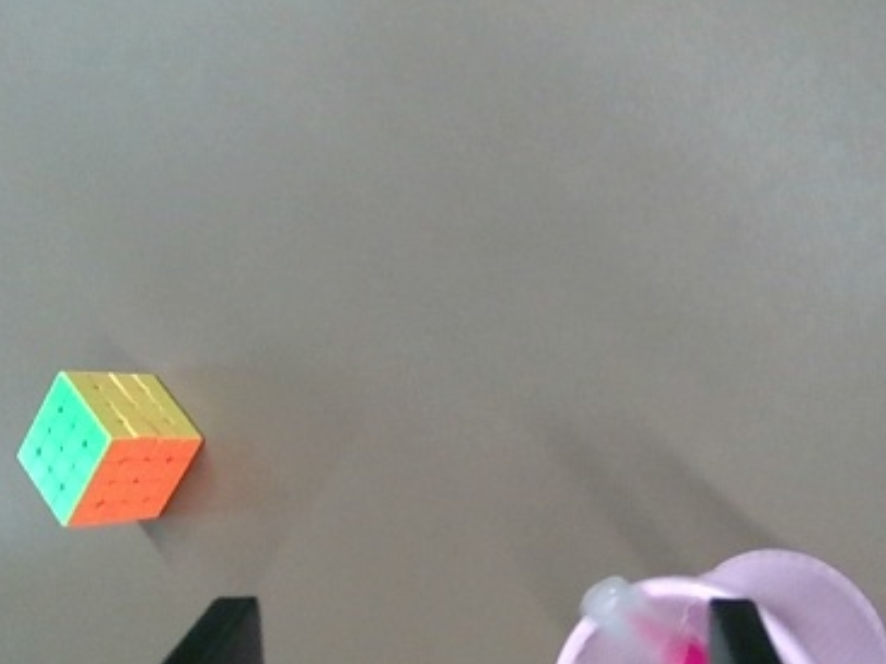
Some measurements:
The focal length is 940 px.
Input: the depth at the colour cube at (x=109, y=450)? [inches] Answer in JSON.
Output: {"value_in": 18.6}
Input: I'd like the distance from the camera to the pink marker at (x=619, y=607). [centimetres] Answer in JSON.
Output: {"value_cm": 27.7}
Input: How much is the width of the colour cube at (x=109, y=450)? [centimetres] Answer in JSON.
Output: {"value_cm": 8.1}
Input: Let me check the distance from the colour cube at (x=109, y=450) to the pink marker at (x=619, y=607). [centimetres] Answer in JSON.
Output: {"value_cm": 31.2}
